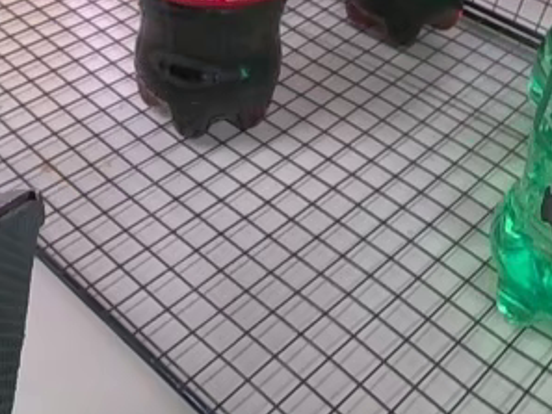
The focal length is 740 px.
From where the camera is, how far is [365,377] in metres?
0.239

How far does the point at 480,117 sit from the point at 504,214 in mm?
107

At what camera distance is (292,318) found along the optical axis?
25.4 cm

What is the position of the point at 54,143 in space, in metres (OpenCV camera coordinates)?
(-0.093, -0.027, 0.305)

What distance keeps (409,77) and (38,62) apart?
0.181m

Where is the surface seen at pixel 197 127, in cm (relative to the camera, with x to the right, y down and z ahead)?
(-3.3, -3.4, 31.1)

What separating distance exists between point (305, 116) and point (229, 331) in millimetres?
123

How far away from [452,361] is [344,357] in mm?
36

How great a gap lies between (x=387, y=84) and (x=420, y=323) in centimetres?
13.9

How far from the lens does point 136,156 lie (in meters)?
0.304

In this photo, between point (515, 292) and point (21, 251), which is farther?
point (515, 292)

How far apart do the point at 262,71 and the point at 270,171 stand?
4.2 centimetres

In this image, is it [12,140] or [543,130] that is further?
[12,140]

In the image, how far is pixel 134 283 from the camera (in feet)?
0.845

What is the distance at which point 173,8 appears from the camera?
27.4 cm

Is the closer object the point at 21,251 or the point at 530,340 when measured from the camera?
the point at 21,251

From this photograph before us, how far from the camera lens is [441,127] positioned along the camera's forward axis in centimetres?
33.6

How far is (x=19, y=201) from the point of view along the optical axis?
0.095 meters

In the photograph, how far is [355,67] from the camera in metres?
0.363

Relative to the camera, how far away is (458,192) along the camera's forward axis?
307 millimetres

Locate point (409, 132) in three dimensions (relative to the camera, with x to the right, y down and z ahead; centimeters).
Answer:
(5.9, -3.3, 33.1)

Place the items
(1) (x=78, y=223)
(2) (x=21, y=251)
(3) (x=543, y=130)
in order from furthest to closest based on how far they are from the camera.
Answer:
(1) (x=78, y=223) > (3) (x=543, y=130) > (2) (x=21, y=251)

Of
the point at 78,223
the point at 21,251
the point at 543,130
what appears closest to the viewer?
the point at 21,251
